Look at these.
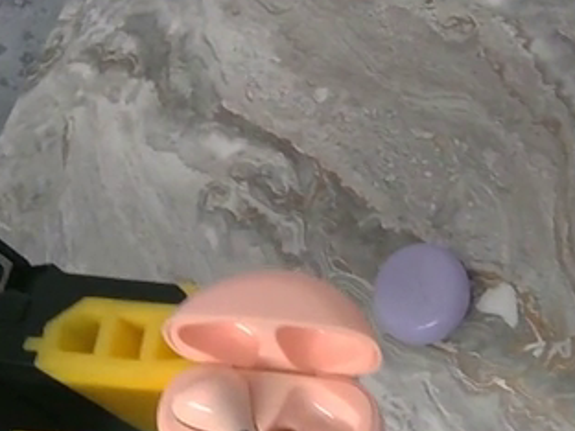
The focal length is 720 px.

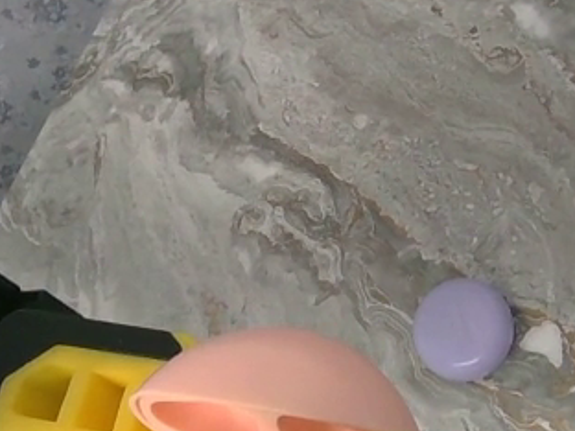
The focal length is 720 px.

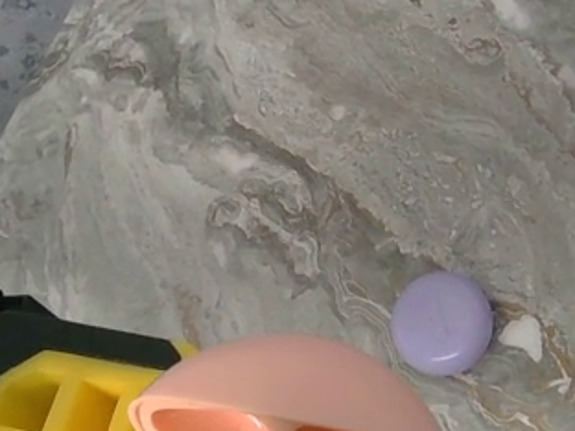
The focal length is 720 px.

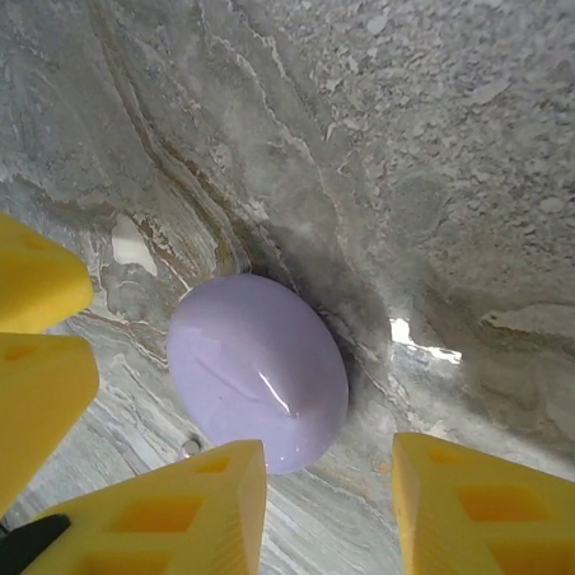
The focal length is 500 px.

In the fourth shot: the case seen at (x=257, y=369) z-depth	104 millimetres
